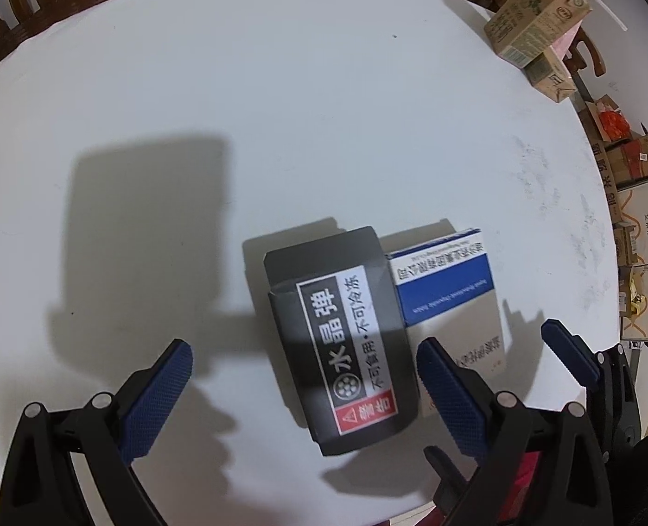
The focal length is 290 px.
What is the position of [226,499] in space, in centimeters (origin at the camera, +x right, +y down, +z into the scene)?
(-5.3, 13.9, 11.6)

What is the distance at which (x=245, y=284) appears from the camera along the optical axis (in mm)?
129

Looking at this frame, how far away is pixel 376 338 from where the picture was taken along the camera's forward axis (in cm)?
11.4

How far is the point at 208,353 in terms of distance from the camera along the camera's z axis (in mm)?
123

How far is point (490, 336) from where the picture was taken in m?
0.132

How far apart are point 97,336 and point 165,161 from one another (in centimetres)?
10.0

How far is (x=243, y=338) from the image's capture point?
0.127 m

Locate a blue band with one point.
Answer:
(450,292)

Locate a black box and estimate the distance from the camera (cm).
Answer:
[343, 353], 11.1 cm

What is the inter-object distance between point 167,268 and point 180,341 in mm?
40

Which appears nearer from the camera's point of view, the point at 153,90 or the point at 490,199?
the point at 153,90

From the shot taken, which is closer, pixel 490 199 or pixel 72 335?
pixel 72 335

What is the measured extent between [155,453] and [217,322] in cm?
8.9

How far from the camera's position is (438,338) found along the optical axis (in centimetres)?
12.4

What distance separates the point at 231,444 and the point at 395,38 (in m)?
0.292

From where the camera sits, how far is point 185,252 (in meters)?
0.124

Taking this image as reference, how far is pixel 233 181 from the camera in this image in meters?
0.132

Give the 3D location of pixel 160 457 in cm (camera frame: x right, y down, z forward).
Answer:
(-8.8, 10.9, 11.0)

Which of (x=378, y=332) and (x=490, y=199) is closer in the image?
(x=378, y=332)

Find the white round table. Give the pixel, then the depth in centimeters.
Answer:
(260,112), 13.8 centimeters
